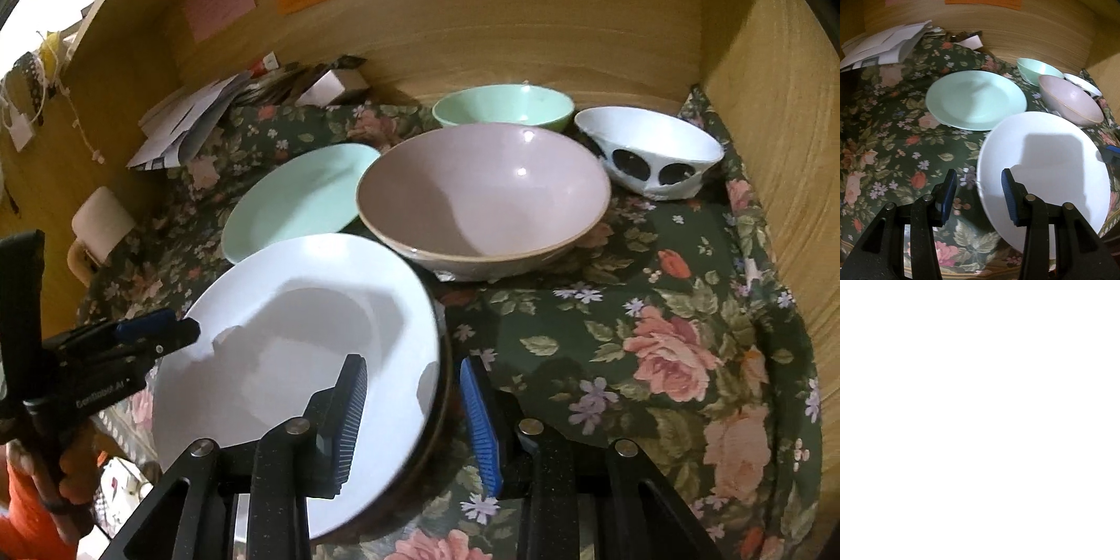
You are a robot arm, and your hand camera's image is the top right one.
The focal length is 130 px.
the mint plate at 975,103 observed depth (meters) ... 0.23
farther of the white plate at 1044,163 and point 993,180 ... white plate at 1044,163
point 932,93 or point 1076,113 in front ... point 1076,113
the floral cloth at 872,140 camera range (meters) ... 0.17
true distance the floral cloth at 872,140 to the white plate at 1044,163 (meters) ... 0.27
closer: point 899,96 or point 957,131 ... point 957,131
